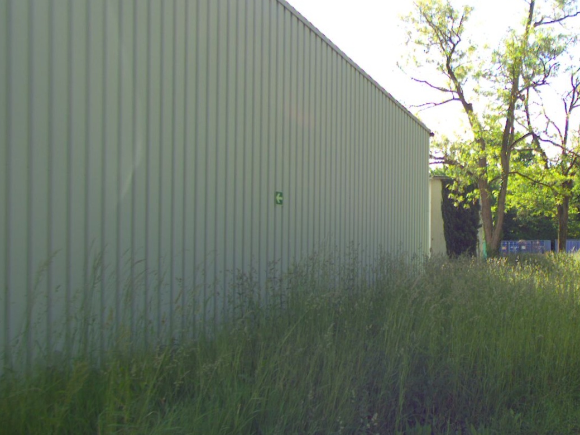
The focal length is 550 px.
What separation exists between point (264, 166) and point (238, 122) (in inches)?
30.4

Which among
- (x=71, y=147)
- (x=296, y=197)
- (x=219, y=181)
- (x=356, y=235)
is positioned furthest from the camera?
(x=356, y=235)

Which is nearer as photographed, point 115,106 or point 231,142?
point 115,106

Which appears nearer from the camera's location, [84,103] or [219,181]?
[84,103]

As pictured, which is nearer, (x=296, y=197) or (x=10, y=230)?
(x=10, y=230)

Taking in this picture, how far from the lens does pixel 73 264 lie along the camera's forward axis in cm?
555

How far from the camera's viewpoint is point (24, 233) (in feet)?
16.9

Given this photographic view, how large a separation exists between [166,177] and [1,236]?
1918 millimetres

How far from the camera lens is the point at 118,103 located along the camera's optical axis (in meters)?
6.04

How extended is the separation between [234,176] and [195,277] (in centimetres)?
144

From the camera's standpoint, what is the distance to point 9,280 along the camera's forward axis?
16.6 ft

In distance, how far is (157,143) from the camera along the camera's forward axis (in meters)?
6.44

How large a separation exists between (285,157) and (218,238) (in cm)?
193

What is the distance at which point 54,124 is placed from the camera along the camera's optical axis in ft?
17.9

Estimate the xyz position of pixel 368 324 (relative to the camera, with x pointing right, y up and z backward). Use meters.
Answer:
(0.78, -1.02, -5.40)

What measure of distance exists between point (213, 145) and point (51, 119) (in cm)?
212

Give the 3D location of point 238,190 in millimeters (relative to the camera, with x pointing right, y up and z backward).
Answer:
(-659, 330, -7543)

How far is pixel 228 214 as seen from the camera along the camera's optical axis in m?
7.39

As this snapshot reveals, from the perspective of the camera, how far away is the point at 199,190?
6.97 metres

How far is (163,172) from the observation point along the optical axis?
21.3ft

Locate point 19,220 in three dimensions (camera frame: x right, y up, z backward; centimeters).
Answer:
(-226, -4, -513)

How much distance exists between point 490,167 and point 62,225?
21152 mm

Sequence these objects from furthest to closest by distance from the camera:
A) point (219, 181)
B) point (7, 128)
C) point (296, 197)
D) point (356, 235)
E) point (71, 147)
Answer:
1. point (356, 235)
2. point (296, 197)
3. point (219, 181)
4. point (71, 147)
5. point (7, 128)
